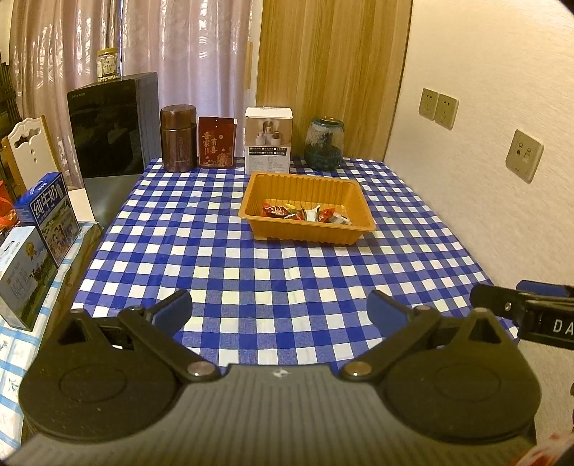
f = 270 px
The estimated distance from the orange plastic tray at pixel (x=304, y=191) to the white carton at pixel (x=268, y=125) is 22 centimetres.
Edge to edge, the orange plastic tray at pixel (x=304, y=191) spans 27 centimetres.
The actual distance between the black appliance at pixel (x=114, y=117) and the brown canister at pixel (x=178, y=118) is close to 35 centimetres.
